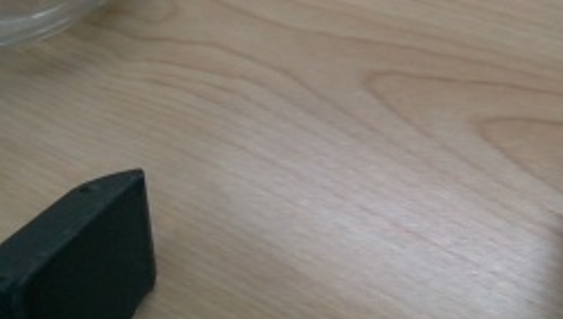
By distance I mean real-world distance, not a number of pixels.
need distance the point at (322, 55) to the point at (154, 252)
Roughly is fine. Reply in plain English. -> approx 6 cm
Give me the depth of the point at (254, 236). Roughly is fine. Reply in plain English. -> It's about 10 cm away.
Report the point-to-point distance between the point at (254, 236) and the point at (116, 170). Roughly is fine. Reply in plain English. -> Looks like 4 cm.
